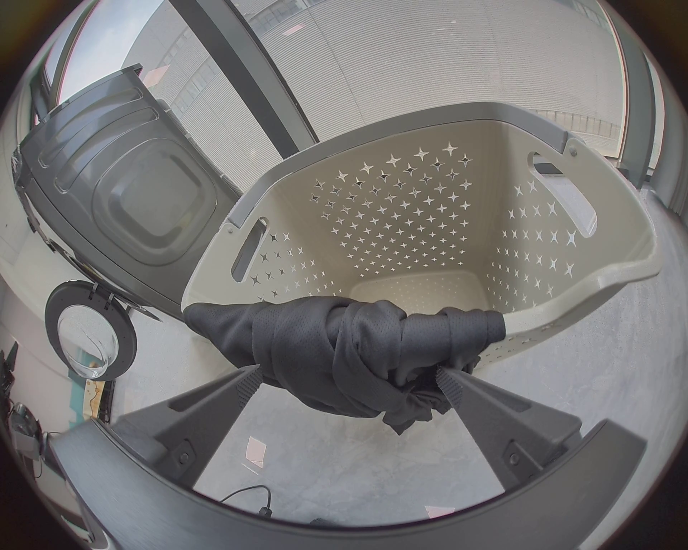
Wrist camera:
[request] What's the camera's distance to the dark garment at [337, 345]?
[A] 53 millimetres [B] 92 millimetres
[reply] B
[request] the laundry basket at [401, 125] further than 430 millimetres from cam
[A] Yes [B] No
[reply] B
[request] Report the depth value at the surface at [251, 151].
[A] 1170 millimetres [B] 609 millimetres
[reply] B
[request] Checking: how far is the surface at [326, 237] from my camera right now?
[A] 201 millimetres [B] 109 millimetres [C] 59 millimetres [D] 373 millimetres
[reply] D
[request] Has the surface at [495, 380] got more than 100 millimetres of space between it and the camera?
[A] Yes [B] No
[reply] A
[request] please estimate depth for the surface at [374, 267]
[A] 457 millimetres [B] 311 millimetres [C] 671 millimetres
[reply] A
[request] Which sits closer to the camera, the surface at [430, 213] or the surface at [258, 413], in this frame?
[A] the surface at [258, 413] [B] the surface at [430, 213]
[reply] B
